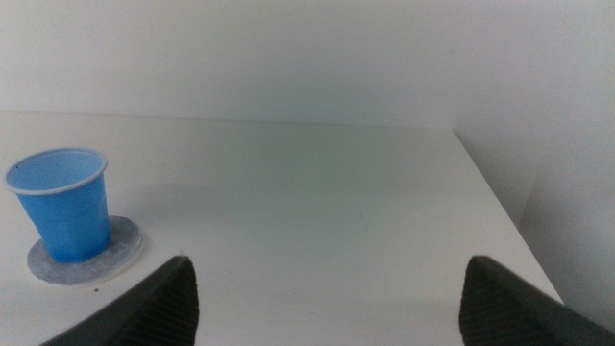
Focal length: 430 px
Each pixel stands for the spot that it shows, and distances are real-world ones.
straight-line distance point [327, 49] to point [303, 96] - 75 mm.
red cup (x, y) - Not visible.
